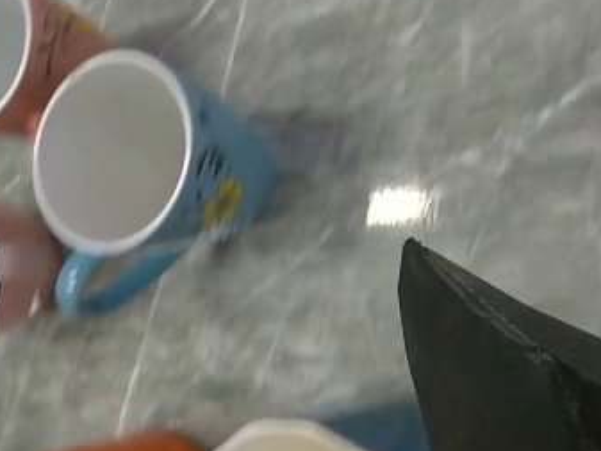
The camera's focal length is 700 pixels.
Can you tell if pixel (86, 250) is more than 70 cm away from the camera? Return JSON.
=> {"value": false}
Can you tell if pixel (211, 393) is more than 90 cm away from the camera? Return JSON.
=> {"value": false}
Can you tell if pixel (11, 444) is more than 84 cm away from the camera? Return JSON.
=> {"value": false}
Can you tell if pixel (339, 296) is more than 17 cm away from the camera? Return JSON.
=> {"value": true}
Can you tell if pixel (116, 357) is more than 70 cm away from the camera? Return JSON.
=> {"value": false}
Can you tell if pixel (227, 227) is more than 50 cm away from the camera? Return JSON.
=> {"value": false}
